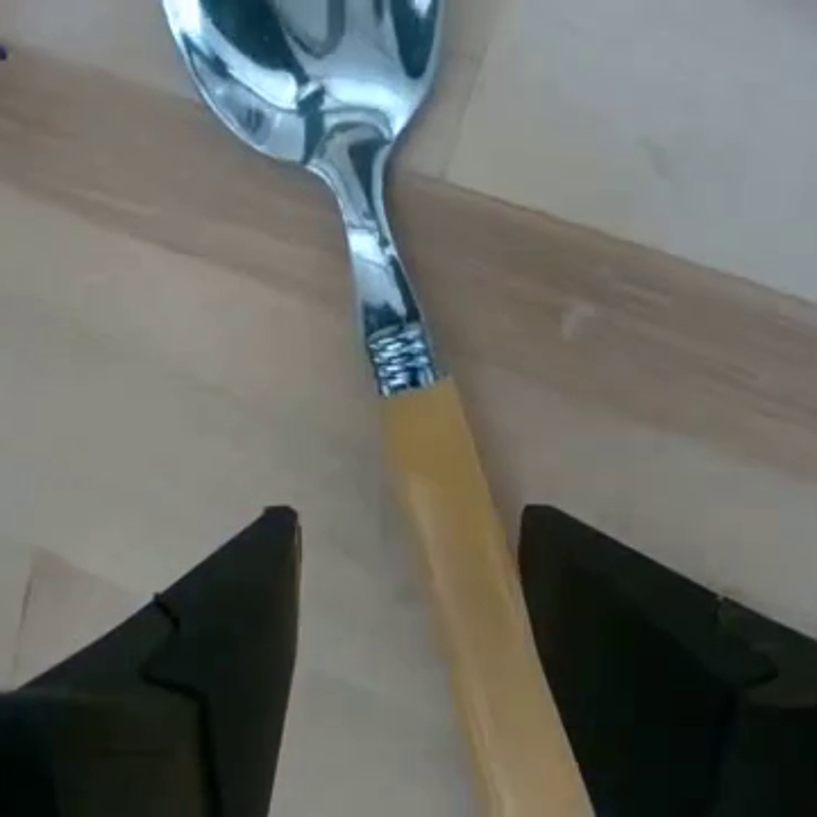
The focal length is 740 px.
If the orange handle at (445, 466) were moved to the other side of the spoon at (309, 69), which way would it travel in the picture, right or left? left
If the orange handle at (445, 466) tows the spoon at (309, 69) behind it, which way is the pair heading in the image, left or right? right
